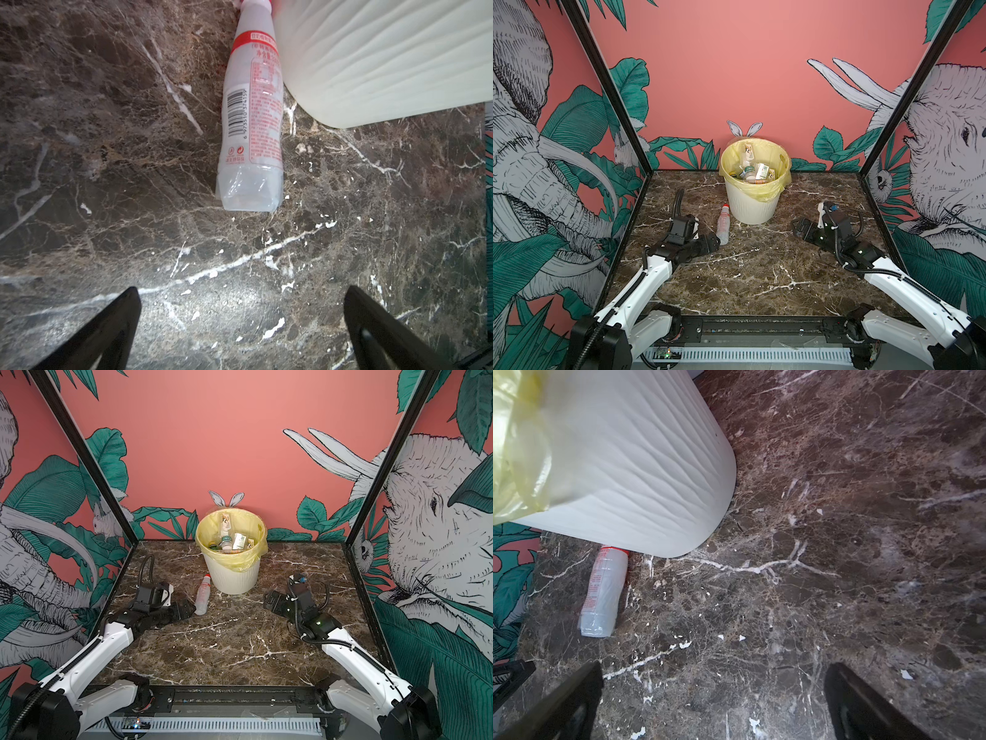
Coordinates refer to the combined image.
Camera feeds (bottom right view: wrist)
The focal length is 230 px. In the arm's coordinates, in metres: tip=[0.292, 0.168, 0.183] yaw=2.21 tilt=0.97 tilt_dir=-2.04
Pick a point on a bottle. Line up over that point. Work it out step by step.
Bottle: at (603, 595)
Going straight down, the gripper lands at: (804, 654)
Offset right in the picture ≈ -0.273 m
Offset up in the picture ≈ 0.068 m
Picture right, in the arm's axes = (cos(yaw), sin(yaw)) = (cos(2.21), sin(2.21)) = (-0.597, 0.803)
Picture up, in the arm's axes = (-sin(yaw), cos(yaw)) = (-0.803, -0.597)
Move = offset right × picture right + offset up × picture up = -0.273 × (-0.597, 0.803) + 0.068 × (-0.803, -0.597) = (0.108, -0.260) m
Target = tip + move = (0.292, 0.168) + (0.108, -0.260) = (0.400, -0.092) m
Length of the move = √(0.108² + (-0.260)²) = 0.282 m
Already lined up (within 0.02 m)? 0.282 ≥ 0.02, so no
